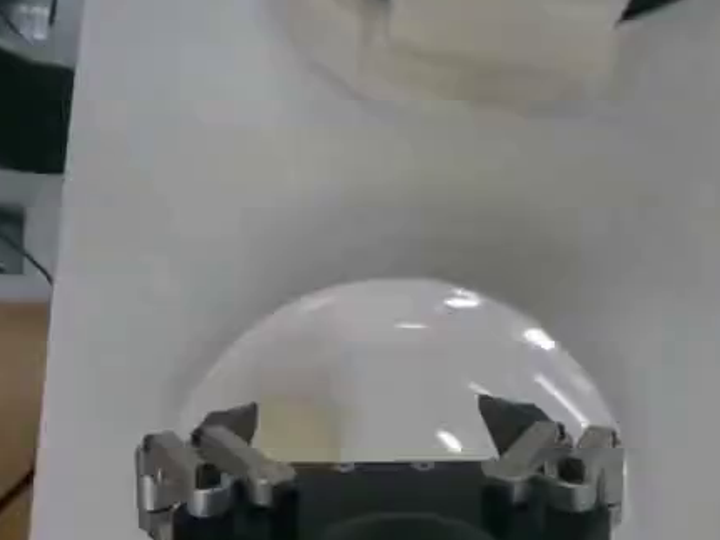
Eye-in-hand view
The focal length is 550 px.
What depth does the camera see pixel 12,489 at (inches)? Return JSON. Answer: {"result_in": 40.5}
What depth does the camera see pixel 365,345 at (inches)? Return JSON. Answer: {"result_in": 14.4}
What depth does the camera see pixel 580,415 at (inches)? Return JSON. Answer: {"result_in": 14.4}
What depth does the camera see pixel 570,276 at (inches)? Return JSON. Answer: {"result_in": 15.2}
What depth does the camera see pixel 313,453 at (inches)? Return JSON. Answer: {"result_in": 14.4}
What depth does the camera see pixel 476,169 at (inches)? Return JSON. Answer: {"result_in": 15.2}
